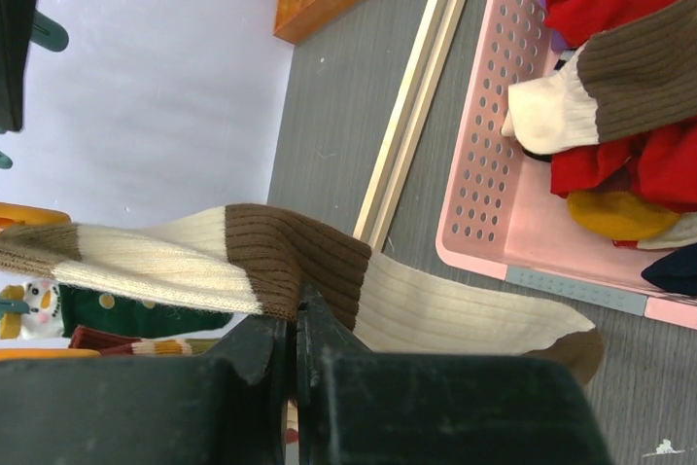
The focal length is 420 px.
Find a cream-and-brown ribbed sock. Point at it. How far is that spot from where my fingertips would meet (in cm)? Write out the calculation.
Where the fingertips would meet: at (292, 286), depth ≈ 14.9 cm
Cream-and-brown ribbed sock: at (630, 87), depth ≈ 24.7 cm
Forward = object depth - fingertip depth = 24.7 - 14.9 = 9.8 cm
Right of the fingertips ≈ 19.9 cm
Down from the fingertips ≈ -10.6 cm
Straight-line distance = sqrt(forward^2 + right^2 + down^2) = sqrt(9.8^2 + 19.9^2 + (-10.6)^2) = 24.6 cm
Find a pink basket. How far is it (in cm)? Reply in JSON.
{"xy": [509, 235], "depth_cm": 37.0}
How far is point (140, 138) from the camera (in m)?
0.680
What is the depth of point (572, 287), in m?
0.249
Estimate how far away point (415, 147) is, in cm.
48.5
